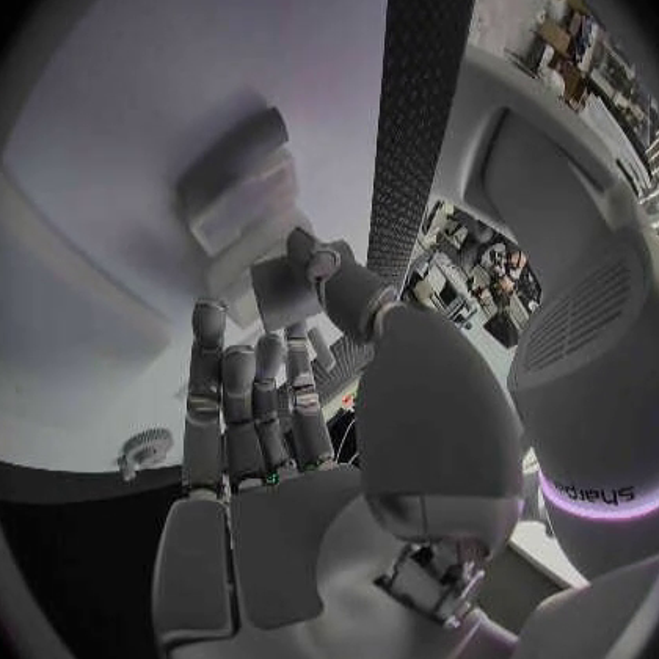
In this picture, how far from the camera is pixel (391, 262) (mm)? 284
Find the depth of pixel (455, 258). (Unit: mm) 1894
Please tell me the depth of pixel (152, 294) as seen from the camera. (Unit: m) 0.098
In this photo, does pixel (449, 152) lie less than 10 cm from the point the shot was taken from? no
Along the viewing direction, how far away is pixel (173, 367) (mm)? 146
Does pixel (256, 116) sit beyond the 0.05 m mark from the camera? yes
